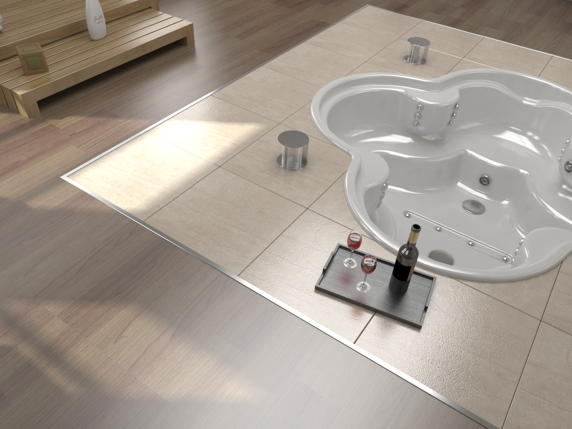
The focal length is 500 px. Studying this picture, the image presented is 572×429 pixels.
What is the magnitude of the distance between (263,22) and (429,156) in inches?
64.5

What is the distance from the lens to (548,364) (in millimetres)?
1645

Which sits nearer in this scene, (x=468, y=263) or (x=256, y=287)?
(x=256, y=287)

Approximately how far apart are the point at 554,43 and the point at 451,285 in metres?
2.79

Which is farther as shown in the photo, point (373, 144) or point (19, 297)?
point (373, 144)

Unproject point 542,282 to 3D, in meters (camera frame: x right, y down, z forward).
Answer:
(0.99, 0.26, 1.92)

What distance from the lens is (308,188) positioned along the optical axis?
2279 millimetres

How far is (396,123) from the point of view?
10.8ft

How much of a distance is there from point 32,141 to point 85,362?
4.46 ft

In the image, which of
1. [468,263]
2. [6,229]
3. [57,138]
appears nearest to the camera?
[6,229]

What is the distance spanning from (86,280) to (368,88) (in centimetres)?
210

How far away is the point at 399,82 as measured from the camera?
3169mm

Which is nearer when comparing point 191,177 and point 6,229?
point 6,229

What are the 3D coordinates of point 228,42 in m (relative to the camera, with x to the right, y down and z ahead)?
(-0.40, -1.20, 3.45)

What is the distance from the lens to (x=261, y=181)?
2.30m

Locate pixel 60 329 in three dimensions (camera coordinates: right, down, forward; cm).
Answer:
(-75, 38, 165)

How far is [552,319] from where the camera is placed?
178cm

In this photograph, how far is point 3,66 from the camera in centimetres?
272

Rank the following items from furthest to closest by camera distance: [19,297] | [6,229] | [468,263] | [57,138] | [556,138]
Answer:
[556,138] → [468,263] → [57,138] → [6,229] → [19,297]

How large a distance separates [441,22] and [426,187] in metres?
1.51

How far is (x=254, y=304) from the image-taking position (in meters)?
1.77

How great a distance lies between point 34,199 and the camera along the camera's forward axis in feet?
7.00

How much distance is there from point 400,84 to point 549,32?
5.34 ft
